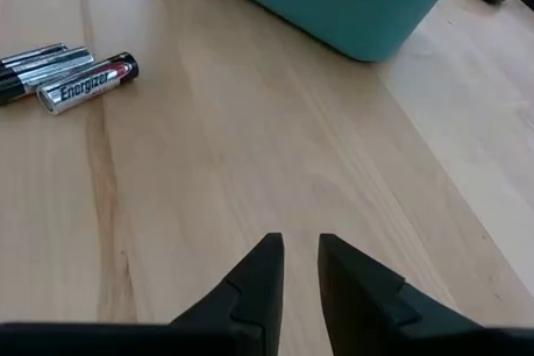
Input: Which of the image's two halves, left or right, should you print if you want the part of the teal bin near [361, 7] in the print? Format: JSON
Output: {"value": "right"}
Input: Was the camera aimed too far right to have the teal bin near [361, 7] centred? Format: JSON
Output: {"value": "no"}
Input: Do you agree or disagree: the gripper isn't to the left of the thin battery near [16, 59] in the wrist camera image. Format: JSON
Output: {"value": "agree"}
